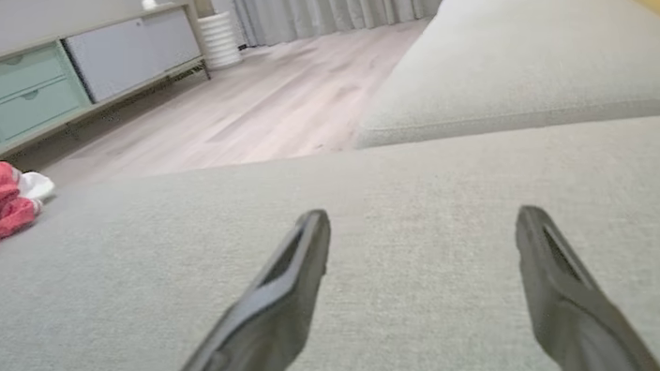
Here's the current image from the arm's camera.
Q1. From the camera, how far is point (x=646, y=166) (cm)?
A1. 30.1 centimetres

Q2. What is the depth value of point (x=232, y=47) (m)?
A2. 3.468 metres

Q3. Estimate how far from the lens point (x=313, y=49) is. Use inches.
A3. 132.9 inches

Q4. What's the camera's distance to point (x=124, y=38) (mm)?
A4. 2586 millimetres

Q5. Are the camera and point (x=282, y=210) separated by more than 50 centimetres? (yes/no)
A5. No

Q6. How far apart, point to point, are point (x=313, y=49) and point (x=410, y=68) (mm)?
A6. 2677 millimetres

